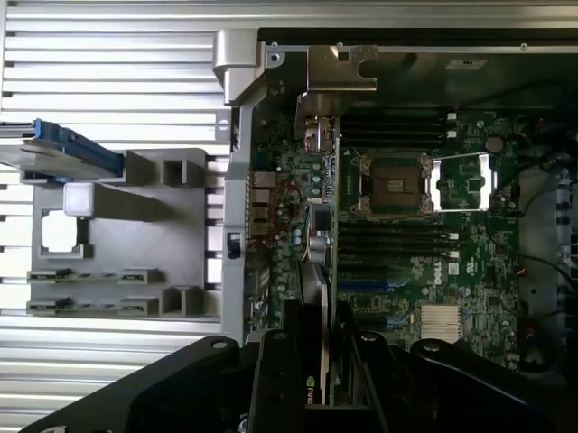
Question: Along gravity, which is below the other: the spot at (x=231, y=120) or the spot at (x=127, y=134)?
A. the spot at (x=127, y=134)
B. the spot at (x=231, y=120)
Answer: A. the spot at (x=127, y=134)

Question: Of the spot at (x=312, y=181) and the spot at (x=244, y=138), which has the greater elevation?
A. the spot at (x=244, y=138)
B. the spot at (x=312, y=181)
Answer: A. the spot at (x=244, y=138)

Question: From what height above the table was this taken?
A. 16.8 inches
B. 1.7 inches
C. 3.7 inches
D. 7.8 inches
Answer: A. 16.8 inches

